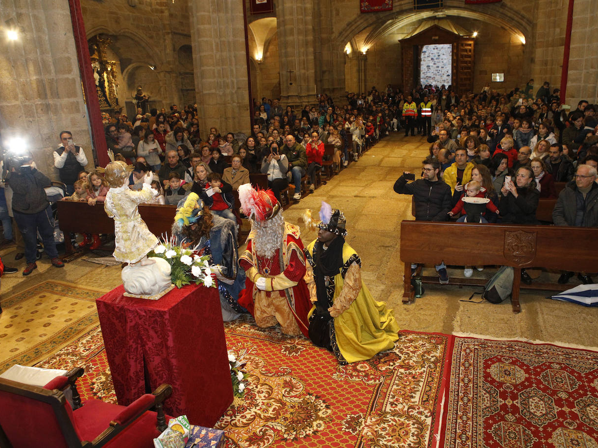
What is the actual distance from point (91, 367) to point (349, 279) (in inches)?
102

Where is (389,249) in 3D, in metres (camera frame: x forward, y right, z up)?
(7.40, 1.37, -0.38)

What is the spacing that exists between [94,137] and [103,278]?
3151 mm

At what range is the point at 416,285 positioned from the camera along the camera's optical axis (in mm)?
5819

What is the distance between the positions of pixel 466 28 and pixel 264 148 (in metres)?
21.9

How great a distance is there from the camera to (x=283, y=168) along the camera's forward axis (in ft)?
32.0

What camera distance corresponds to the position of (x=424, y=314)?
5.39m

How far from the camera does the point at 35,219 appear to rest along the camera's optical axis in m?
7.18

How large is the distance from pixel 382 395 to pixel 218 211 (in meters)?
3.74

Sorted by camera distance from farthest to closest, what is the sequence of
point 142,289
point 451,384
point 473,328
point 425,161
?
point 425,161 > point 473,328 > point 451,384 > point 142,289

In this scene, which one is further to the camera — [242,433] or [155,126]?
[155,126]

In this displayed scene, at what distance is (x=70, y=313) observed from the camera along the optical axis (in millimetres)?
5898

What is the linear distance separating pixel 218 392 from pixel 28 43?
6.80 meters

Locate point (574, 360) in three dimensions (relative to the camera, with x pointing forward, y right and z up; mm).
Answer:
(4302, 2449, -1213)

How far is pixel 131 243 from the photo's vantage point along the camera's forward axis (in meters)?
3.32

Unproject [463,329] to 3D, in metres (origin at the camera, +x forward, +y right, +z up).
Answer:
(5.00, 1.69, -1.08)

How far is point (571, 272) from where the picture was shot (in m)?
6.07

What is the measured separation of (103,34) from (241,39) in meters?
8.89

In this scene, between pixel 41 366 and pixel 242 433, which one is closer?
pixel 242 433

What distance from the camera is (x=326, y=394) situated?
13.4 ft

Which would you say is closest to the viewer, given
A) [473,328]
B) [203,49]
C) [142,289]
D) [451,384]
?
[142,289]

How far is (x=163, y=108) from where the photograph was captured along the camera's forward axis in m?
21.5
